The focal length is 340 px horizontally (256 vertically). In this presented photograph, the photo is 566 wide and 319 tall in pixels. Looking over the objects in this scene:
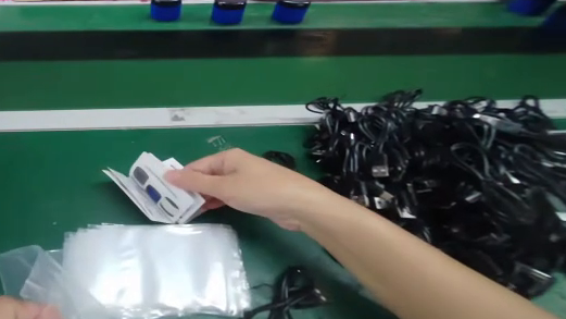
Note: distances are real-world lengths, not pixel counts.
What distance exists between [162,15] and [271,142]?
412mm

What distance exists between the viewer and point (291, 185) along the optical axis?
0.837 ft

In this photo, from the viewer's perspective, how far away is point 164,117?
0.384 metres

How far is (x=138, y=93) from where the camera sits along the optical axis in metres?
1.248

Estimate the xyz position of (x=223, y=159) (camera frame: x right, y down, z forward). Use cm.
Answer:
(-4.5, 0.1, 27.8)

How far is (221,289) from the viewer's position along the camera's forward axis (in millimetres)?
279

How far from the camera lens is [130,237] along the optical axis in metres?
0.278

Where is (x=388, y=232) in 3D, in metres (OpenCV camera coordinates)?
(0.055, 0.053, 0.255)

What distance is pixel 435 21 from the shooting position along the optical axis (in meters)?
0.844

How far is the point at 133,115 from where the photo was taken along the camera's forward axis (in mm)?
375

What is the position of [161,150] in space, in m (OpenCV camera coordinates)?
(-0.124, -0.009, 0.355)

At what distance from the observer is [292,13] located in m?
0.649

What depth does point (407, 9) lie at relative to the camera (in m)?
0.796
